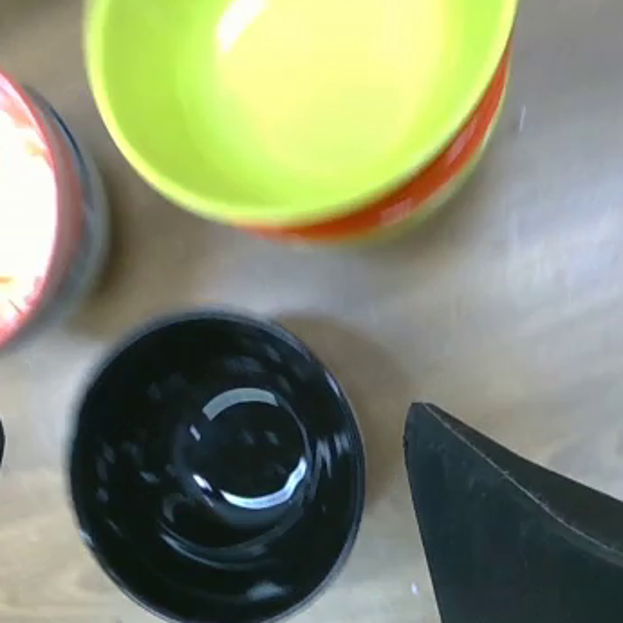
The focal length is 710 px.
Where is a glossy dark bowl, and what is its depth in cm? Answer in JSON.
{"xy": [217, 452], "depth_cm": 29.0}
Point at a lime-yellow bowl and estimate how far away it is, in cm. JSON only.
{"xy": [289, 47], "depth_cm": 22.0}
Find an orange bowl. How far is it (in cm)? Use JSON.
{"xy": [430, 186], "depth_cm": 19.7}
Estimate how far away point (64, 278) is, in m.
0.263
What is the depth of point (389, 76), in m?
0.210
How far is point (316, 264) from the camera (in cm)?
29.4
